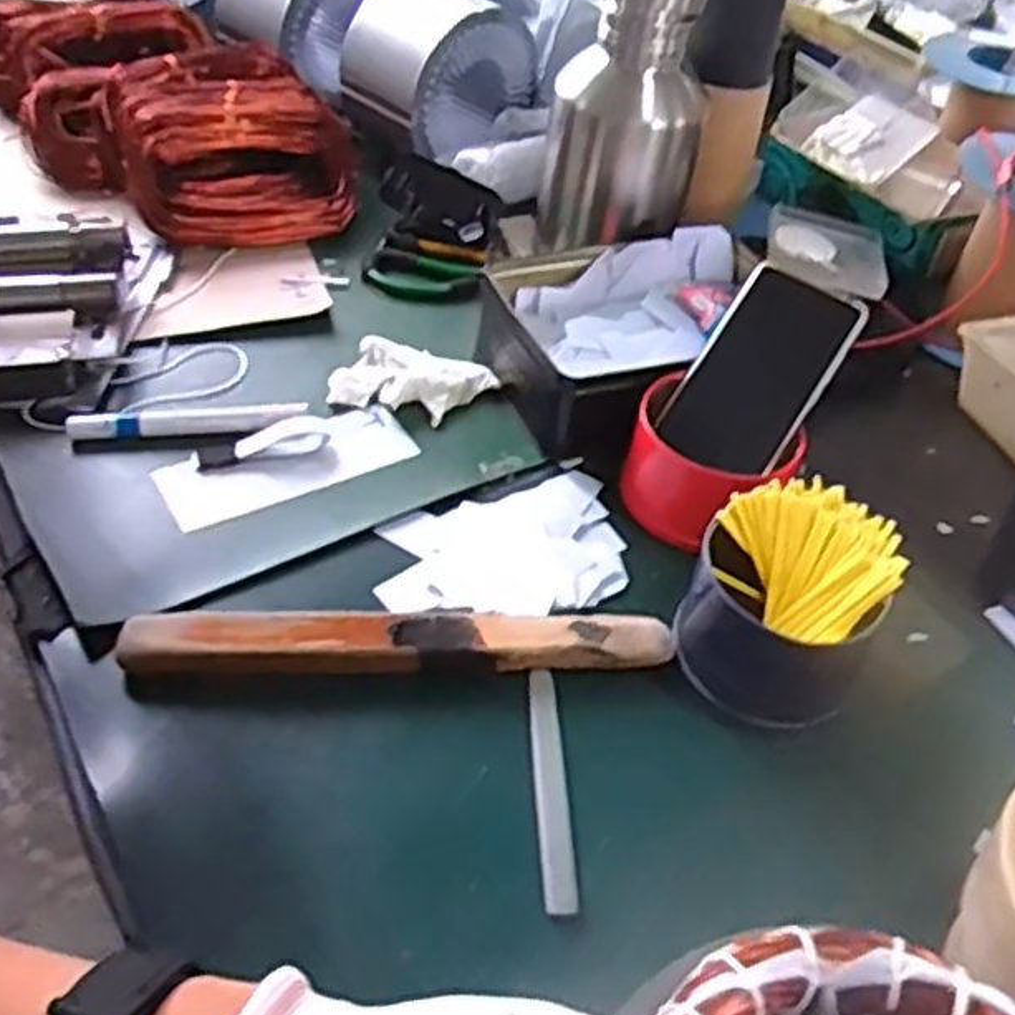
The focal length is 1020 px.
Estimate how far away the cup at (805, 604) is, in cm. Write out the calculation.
Edge pixels: (842, 488), (728, 716)
True size ≈ 13.4 cm
Size in the image = √((842 − 728)² + (716 − 488)²) = 255 px
Distance from the camera = focal length × true size ÷ size in the image = 1020 × 13.4 ÷ 255 = 53.6 cm
